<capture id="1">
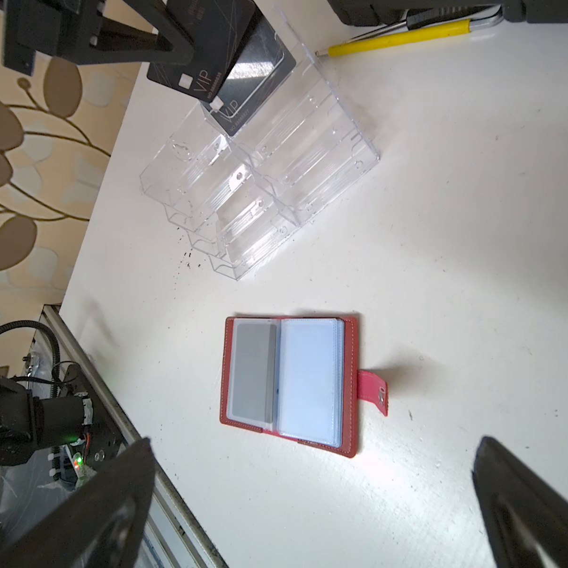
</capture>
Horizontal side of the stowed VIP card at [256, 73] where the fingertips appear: right
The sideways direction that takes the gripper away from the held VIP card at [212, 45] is right.
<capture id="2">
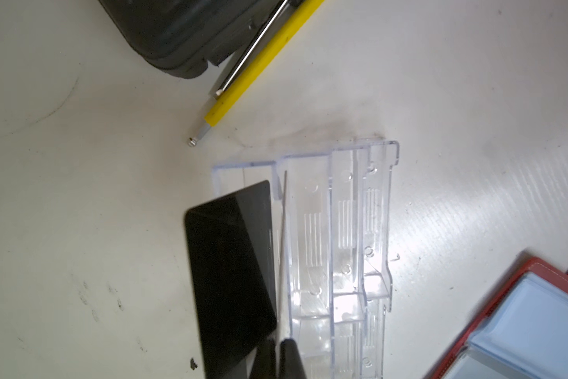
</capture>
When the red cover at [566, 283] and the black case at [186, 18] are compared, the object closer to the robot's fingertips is the black case.
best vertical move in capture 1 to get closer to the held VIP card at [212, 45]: up
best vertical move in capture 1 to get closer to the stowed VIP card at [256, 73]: up
